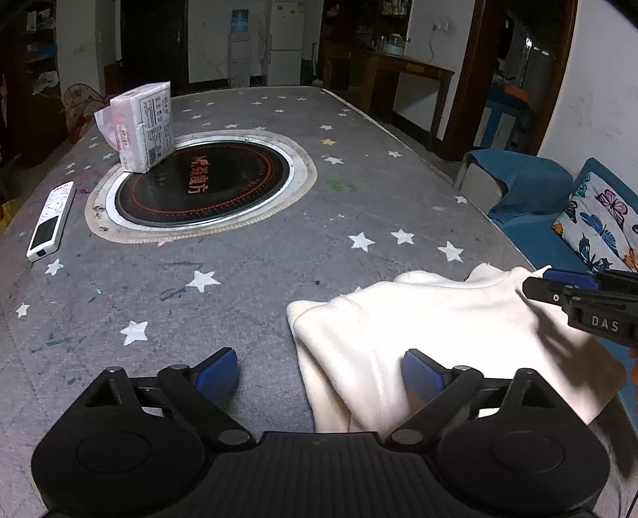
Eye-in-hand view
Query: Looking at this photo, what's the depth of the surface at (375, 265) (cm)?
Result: In this image, the depth of the surface at (375, 265) is roughly 24.8 cm.
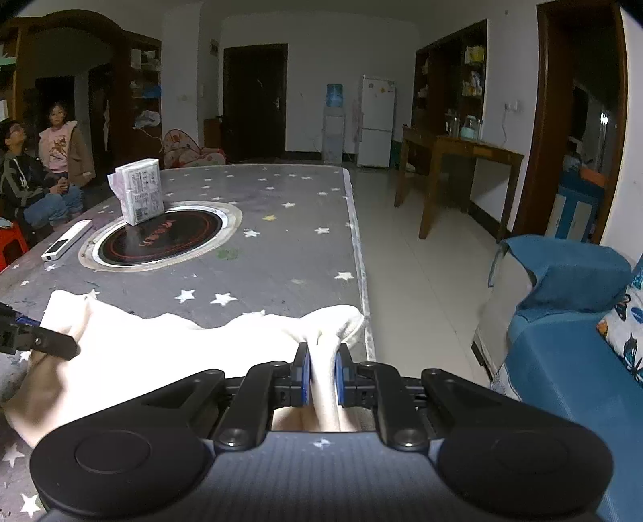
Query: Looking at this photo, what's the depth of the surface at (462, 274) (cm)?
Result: In this image, the depth of the surface at (462, 274) is roughly 170.6 cm.
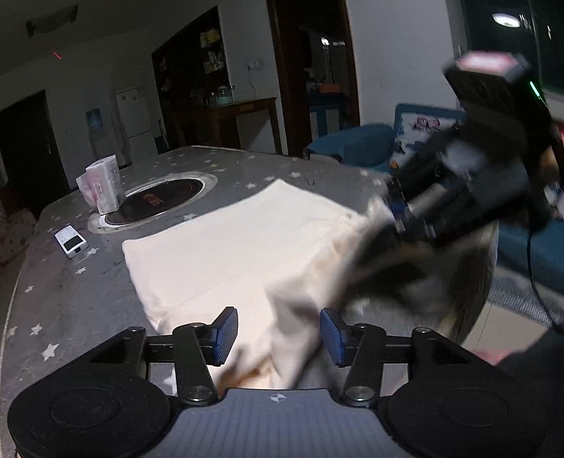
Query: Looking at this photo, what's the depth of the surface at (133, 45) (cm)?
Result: In this image, the depth of the surface at (133, 45) is roughly 358.0 cm.
